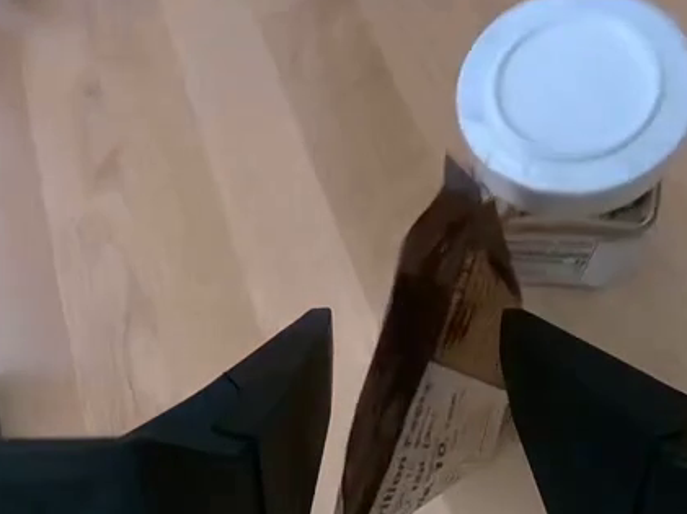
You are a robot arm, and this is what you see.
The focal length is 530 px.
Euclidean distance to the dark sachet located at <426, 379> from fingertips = 1.5 cm
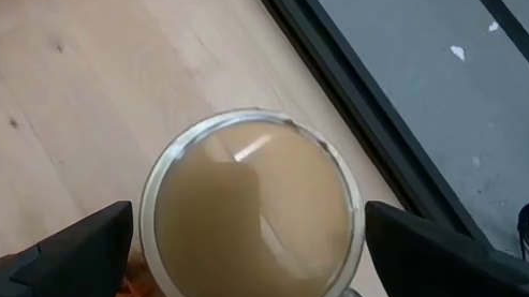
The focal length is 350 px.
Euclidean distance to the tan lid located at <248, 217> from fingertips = 2.3 cm
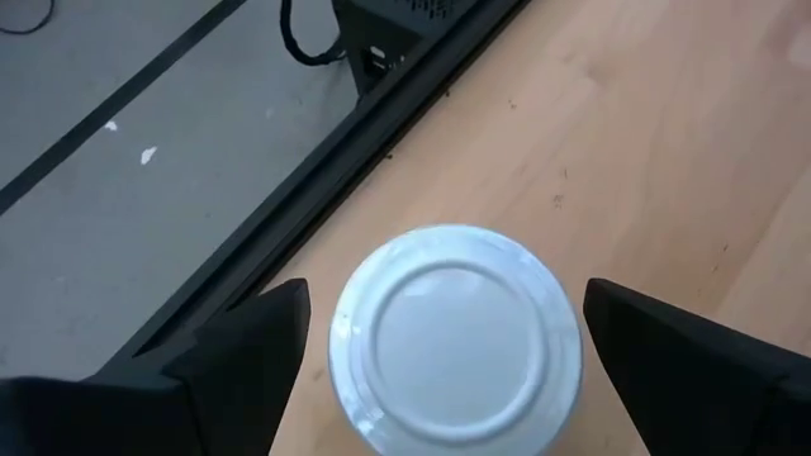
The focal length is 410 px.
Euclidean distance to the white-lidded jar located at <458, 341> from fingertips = 3.9 cm
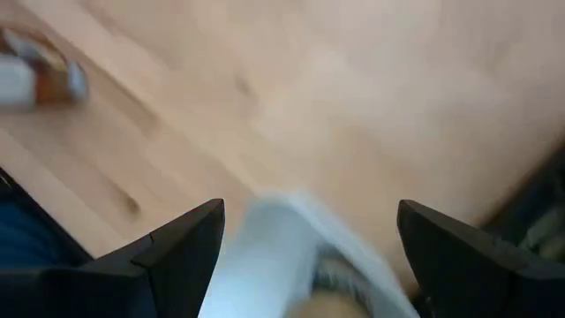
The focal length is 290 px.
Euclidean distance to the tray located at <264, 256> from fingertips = 18.0 cm
